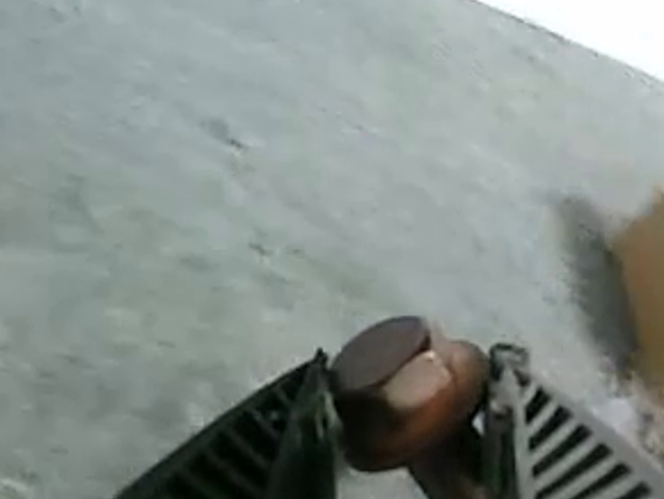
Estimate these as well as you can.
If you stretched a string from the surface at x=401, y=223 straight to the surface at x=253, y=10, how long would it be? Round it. 12 centimeters.
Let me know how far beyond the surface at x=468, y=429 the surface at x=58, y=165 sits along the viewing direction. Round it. 19 centimeters.
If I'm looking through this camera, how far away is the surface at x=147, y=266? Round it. 32 centimeters.
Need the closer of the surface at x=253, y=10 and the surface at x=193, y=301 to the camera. The surface at x=193, y=301.
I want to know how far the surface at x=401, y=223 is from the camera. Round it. 39 centimeters.
